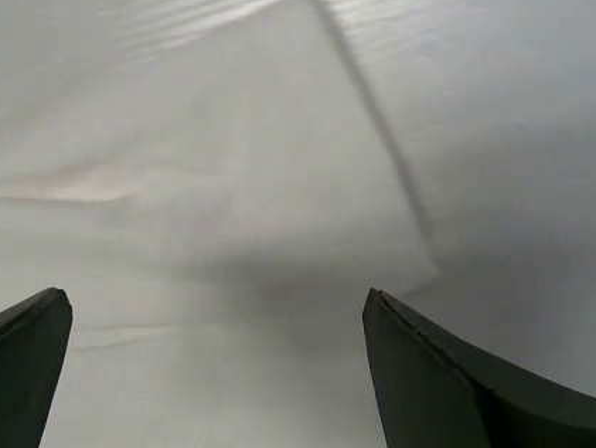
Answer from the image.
Give the depth of the spot at (347,299) relative to the camera. Tell me briefly.
Answer: About 9 inches from the camera.
Kindly provide the distance between the spot at (398,166) and the spot at (565,192). Answer in a sentence.
Answer: They're about 2 inches apart.
Would you say the spot at (398,166) or the spot at (30,366) is farther from the camera? Answer in a sentence.
Answer: It would be the spot at (398,166).
